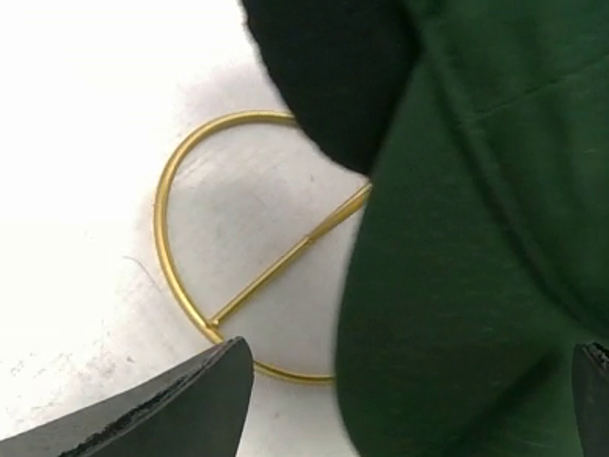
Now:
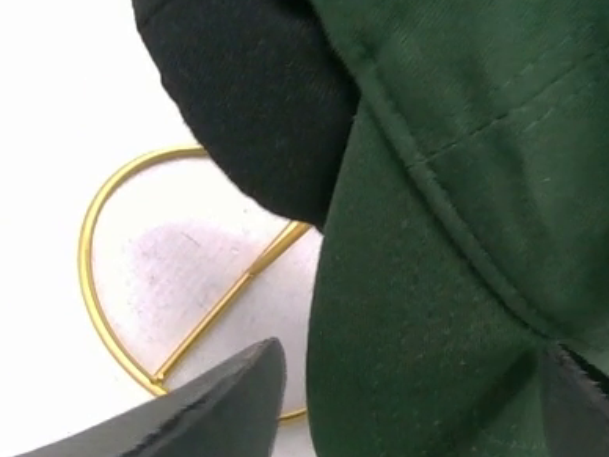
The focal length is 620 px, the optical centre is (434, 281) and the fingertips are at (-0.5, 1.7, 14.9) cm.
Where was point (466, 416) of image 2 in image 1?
[489, 389]
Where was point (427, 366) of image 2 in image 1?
[455, 327]
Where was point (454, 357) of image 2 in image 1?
[482, 321]
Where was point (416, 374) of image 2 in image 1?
[443, 333]
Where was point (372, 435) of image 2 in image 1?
[401, 389]
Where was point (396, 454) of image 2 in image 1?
[418, 424]
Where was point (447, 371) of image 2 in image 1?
[474, 335]
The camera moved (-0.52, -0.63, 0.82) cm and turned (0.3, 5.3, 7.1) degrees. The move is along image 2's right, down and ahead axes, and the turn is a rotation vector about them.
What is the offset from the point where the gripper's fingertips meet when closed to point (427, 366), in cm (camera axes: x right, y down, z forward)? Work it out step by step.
Same point in image 1: (455, 327)
Lens distortion: small
Without the rotation = (455, 327) rotated by (-0.3, -5.3, -7.1) degrees = (403, 331)
Parallax in y = 331 - 366 = -35 px
Pixels from centre = 331 - 281 = 50 px
Depth = (focal length * move down - pixels from centre * move ahead) / parallax = (620 * (-0.63) - 50 * 0.82) / (-35) = (-390.6 - 41) / (-35) = -431.6 / (-35) = 12.3 cm
Right of the camera = (x - centre x) * depth / focal length = (427 - 434) * 12.3 / 620 = -0.1 cm
Down from the camera = (y - centre y) * depth / focal length = (366 - 281) * 12.3 / 620 = 1.7 cm
Offset = (right, down, depth) - fingertips = (-0.1, 1.7, 12.3) - (-0.5, 1.7, 14.9) = (0.4, 0.0, -2.6) cm
Between the fingers? no
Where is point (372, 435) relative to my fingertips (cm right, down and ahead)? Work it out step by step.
Same point in image 1: (401, 389)
Lens distortion: small
Without the rotation = (401, 389) rotated by (-0.3, -5.3, -7.1) degrees = (357, 400)
Parallax in y = 400 - 435 = -35 px
Pixels from centre = 400 - 281 = 119 px
Depth = (focal length * move down - pixels from centre * move ahead) / parallax = (620 * (-0.63) - 119 * 0.82) / (-35) = (-390.6 - 97.58) / (-35) = -488.18 / (-35) = 13.9 cm
Right of the camera = (x - centre x) * depth / focal length = (372 - 434) * 13.9 / 620 = -1.4 cm
Down from the camera = (y - centre y) * depth / focal length = (435 - 281) * 13.9 / 620 = 3.5 cm
Offset = (right, down, depth) - fingertips = (-1.4, 3.5, 13.9) - (-0.5, 1.7, 14.9) = (-0.9, 1.8, -1.0) cm
Between the fingers? yes
